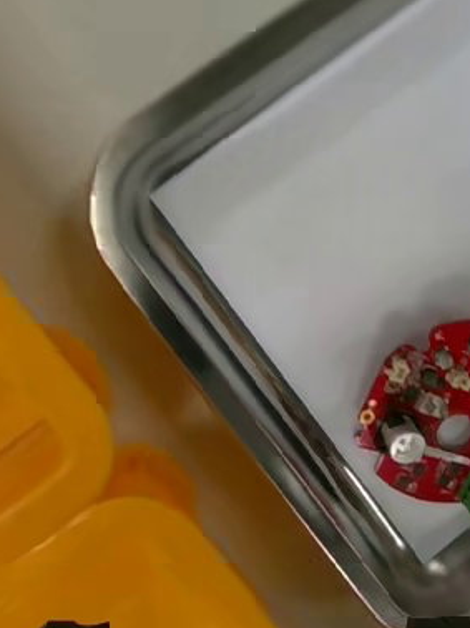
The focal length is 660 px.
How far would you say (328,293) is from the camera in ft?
0.897

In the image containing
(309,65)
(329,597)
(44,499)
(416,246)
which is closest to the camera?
(44,499)

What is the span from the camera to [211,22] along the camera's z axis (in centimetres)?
25.1

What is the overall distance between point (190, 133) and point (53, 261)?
0.074 metres

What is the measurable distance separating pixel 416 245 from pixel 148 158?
4.61 inches

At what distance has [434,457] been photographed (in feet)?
0.948

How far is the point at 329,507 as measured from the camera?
10.74 inches

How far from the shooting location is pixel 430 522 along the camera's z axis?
30.0 cm

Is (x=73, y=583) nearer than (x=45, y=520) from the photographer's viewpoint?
No

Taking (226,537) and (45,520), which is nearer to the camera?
(45,520)

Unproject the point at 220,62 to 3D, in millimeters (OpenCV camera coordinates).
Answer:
(-5, -86, 225)

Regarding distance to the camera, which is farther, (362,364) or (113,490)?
(362,364)

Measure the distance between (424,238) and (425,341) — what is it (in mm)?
45

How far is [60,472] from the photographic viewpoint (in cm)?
20.8

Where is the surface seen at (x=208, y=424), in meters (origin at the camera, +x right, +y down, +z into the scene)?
(-0.011, 0.047, 0.279)

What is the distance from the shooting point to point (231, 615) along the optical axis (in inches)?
8.78

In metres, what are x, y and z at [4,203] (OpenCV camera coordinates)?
(-0.088, -0.042, 0.255)

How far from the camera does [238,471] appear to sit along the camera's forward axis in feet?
0.931

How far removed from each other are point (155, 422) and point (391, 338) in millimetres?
107

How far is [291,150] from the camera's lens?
261 millimetres

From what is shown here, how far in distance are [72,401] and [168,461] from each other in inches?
3.28

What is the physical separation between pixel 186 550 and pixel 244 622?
0.116 ft

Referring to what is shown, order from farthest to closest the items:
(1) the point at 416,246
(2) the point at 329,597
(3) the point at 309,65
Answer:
(2) the point at 329,597
(1) the point at 416,246
(3) the point at 309,65
